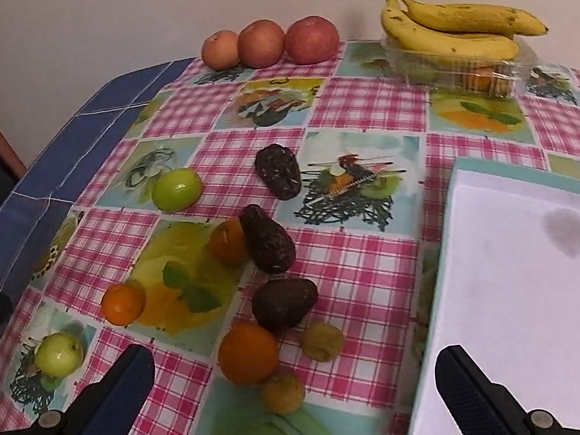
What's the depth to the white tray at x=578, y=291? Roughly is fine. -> 0.18 m.
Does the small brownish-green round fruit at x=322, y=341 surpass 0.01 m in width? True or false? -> True.
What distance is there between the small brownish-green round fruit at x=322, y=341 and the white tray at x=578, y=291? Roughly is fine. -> 0.19 m.
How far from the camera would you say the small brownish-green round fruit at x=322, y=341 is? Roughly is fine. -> 0.19 m.
